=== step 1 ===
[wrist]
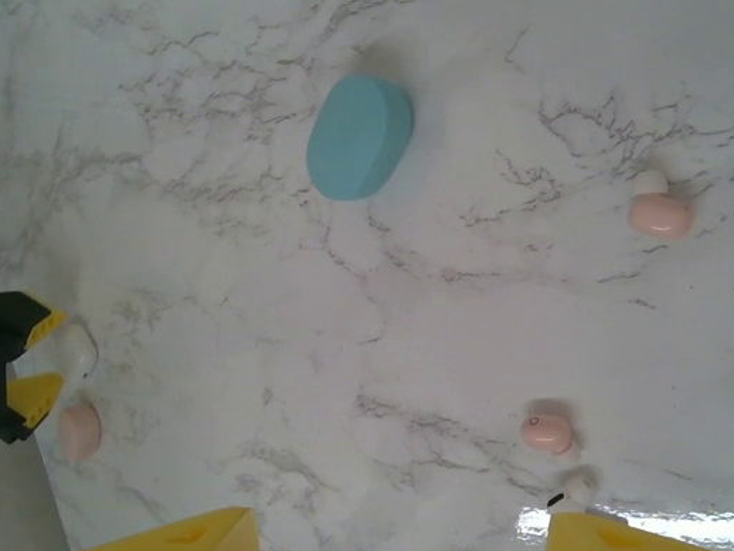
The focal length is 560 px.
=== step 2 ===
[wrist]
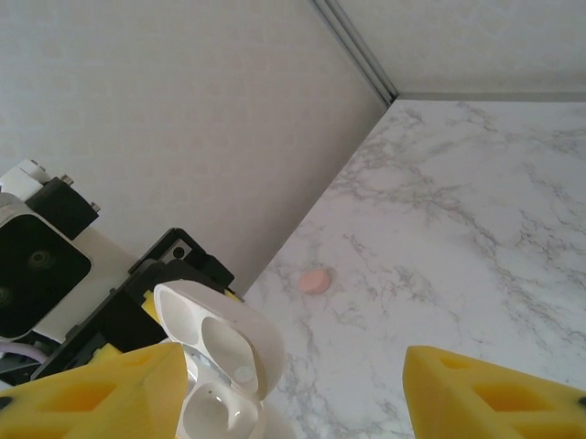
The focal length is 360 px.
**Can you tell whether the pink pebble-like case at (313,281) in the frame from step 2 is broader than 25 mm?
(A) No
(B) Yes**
B

